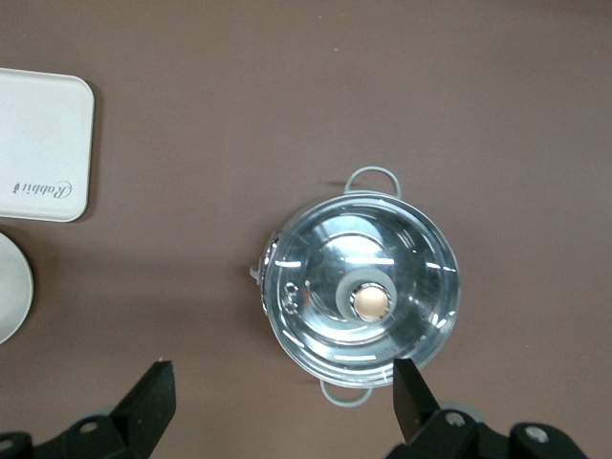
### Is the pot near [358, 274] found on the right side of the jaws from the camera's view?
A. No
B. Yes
B

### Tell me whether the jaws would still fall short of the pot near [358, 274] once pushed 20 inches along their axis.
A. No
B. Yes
A

